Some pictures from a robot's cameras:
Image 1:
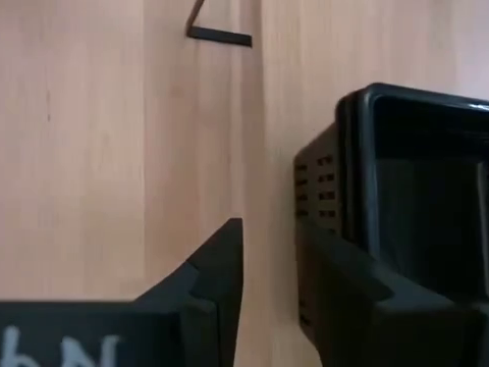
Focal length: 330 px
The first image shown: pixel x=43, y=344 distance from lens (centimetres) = 3.4
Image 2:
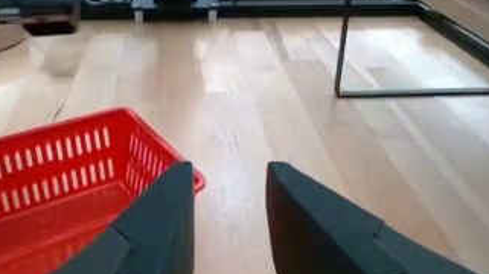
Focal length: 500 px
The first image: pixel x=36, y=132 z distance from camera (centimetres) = 24.9
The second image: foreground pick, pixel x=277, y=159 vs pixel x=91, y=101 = pixel x=277, y=159
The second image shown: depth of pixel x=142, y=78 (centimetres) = 54.4
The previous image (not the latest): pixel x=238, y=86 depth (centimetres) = 32.9
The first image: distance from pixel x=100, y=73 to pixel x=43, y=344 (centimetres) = 28.1
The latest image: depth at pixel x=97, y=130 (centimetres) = 34.9
